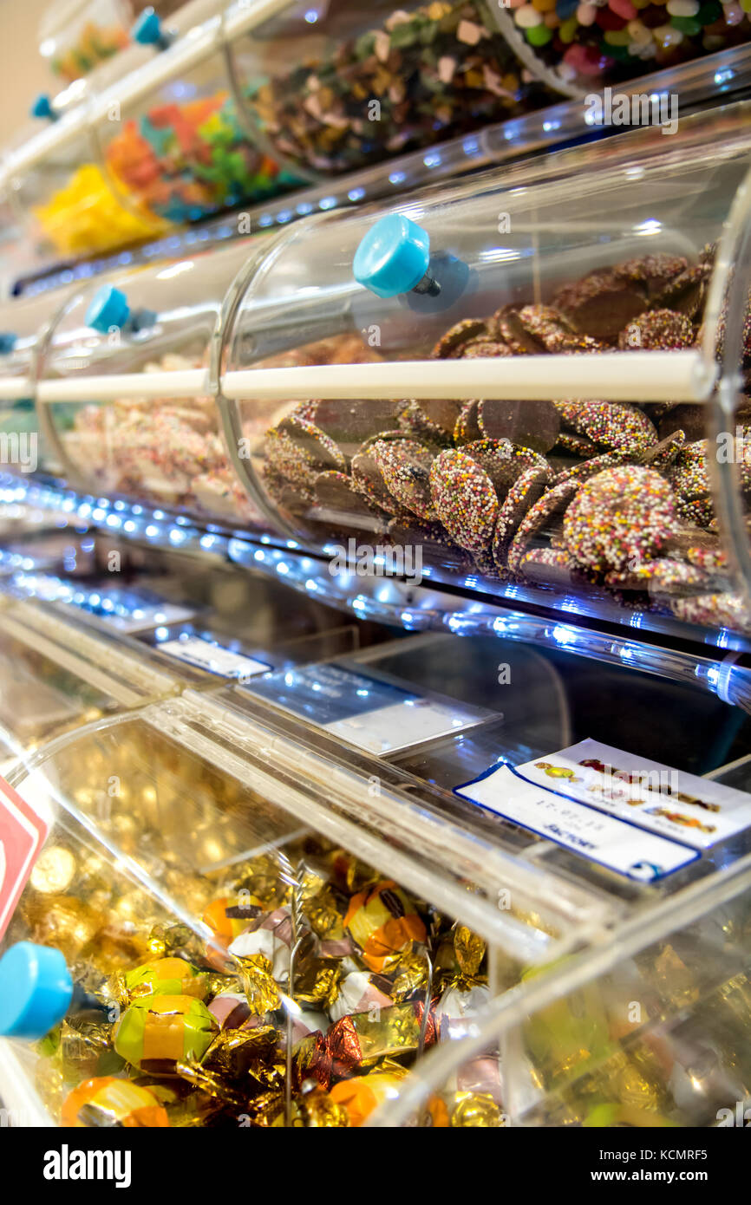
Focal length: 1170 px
camera-to-chocolate disc with sprinkles at (x=620, y=518) distance:
0.416m.
straight-line distance the surface at (x=86, y=996) to the chocolate disc with sprinkles at (x=620, y=518):
0.313m.
the surface at (x=86, y=996) z-depth:
0.516m.
which nearer the surface at (x=526, y=513) vs the surface at (x=329, y=915):
The surface at (x=526, y=513).
the surface at (x=443, y=47) range from camera:
0.596m.
